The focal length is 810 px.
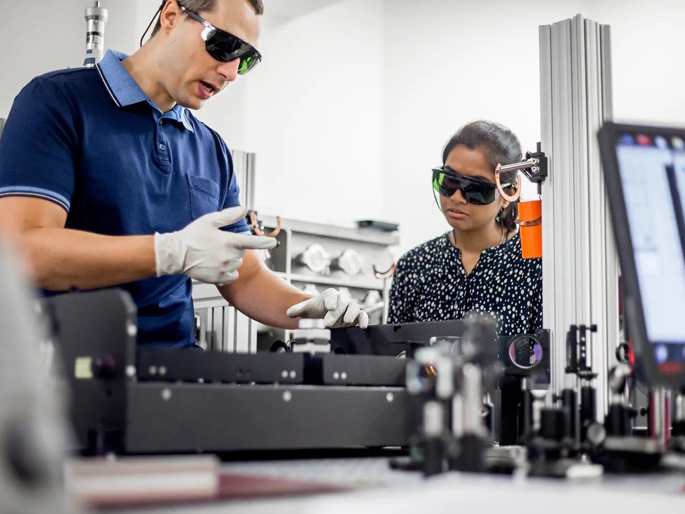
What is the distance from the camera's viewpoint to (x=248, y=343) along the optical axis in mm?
3613

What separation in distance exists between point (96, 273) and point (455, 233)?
179 cm

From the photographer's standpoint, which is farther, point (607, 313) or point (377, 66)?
point (377, 66)

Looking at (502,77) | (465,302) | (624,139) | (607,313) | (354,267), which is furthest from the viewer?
(502,77)

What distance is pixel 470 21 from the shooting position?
5.79 m

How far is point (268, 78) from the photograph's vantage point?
514 cm

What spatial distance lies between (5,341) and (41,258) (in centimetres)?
91

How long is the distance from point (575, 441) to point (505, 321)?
1.67m

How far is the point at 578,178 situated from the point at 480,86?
174 inches

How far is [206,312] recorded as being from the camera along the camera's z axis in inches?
138

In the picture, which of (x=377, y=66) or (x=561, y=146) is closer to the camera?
(x=561, y=146)

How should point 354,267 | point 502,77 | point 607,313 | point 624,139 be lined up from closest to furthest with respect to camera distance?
point 624,139 < point 607,313 < point 354,267 < point 502,77

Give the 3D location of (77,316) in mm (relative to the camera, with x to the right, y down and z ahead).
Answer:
(-329, 74, 1002)

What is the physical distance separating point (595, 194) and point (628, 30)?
424 centimetres

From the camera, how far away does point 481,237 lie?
293 cm

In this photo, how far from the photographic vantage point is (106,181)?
65.4 inches

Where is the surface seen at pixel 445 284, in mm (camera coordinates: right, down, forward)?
(370, 99, 2909)

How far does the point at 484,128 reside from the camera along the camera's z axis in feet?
9.51

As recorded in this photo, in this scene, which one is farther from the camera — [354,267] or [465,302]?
[354,267]

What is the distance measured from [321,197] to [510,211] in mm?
2622

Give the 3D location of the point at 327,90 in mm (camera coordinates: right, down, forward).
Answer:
(-107, -1157, 5598)

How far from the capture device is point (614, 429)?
101cm

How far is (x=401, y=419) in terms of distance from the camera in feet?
3.86
